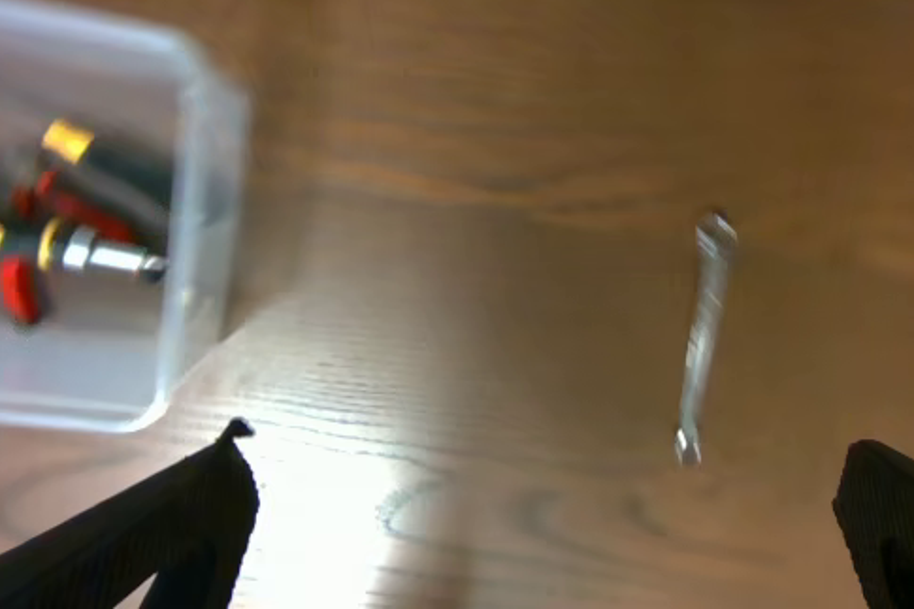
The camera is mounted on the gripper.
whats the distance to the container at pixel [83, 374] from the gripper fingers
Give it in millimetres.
About 400 mm from the container at pixel [83, 374].

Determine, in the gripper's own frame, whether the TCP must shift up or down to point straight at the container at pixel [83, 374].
Shift down.

